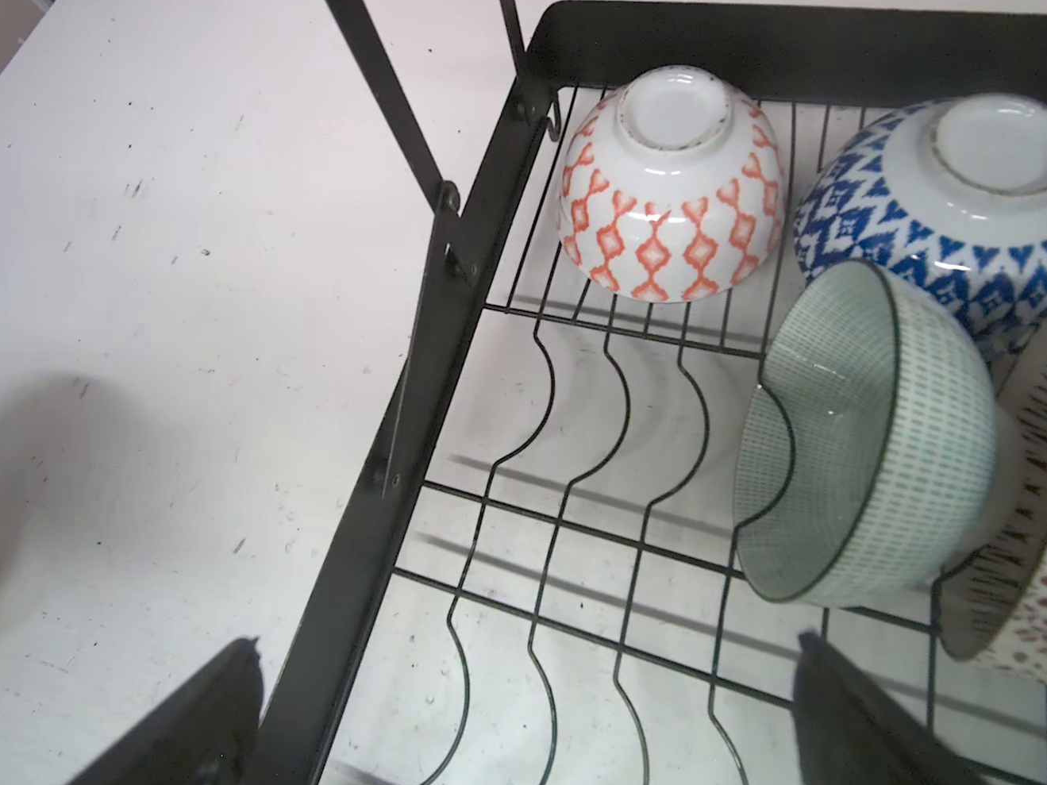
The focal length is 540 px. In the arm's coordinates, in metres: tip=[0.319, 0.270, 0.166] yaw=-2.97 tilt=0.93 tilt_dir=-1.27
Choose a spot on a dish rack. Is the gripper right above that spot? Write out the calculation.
Dish rack: pixel (534, 679)
Going straight down, the gripper lands at: (589, 653)
Error right in the picture ≈ -0.024 m
Error up in the picture ≈ -0.010 m
Picture right, in the arm's axes = (cos(yaw), sin(yaw)) = (cos(-2.97), sin(-2.97)) = (-0.985, -0.171)
Picture up, in the arm's axes = (-sin(yaw), cos(yaw)) = (0.171, -0.985)
Move = error right × picture right + error up × picture up = -0.024 × (-0.985, -0.171) + (-0.010) × (0.171, -0.985) = (0.022, 0.014) m
Target = tip + move = (0.319, 0.270) + (0.022, 0.014) = (0.341, 0.284) m
Distance to move = √(0.022² + 0.014²) = 0.026 m
Lined up (within 0.02 m)? 0.026 ≥ 0.02, so no
